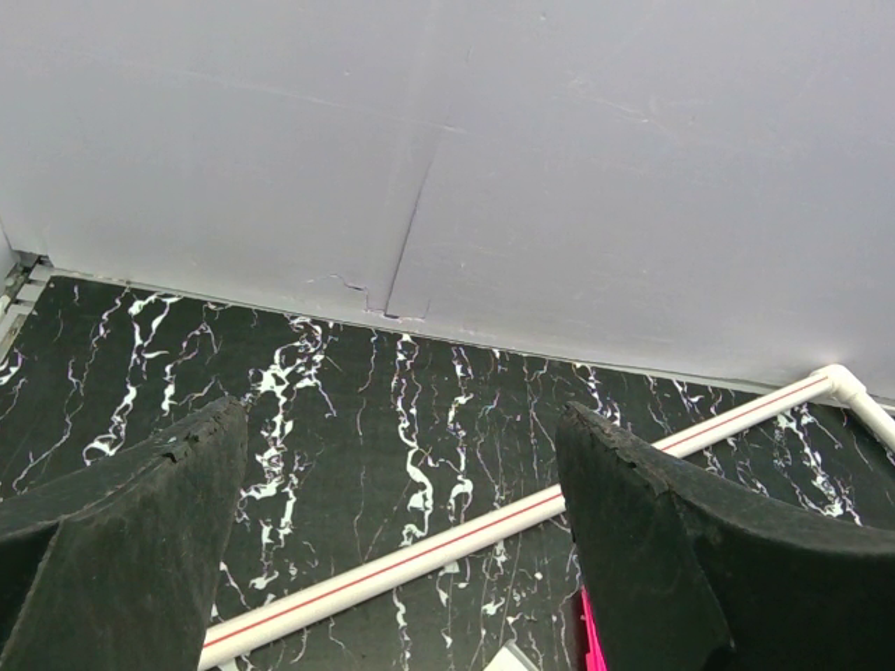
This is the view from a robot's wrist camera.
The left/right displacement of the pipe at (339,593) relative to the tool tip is 51 millimeters to the left.
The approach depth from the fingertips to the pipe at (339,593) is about 64 millimeters.
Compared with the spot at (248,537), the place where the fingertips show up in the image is higher.
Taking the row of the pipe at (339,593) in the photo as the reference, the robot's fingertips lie above it.
